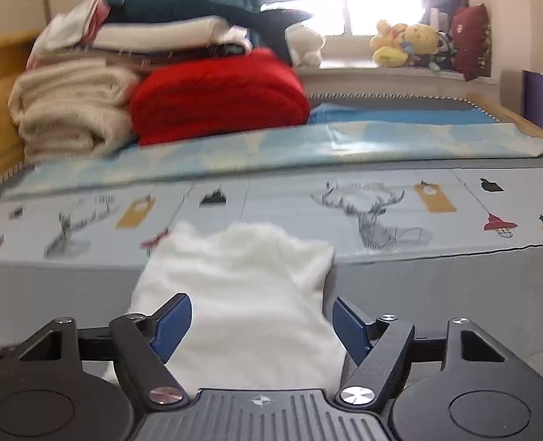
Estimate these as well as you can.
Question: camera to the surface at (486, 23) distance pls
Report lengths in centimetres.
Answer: The surface at (486, 23) lies at roughly 105.3 centimetres from the camera.

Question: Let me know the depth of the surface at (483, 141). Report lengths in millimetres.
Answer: Measured from the camera, the surface at (483, 141) is 819 millimetres away.

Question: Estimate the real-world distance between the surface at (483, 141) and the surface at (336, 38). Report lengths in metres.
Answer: The vector from the surface at (483, 141) to the surface at (336, 38) has a length of 1.502 metres.

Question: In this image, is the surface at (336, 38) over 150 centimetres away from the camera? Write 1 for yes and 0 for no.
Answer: 1

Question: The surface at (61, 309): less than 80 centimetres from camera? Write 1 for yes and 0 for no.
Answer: 1

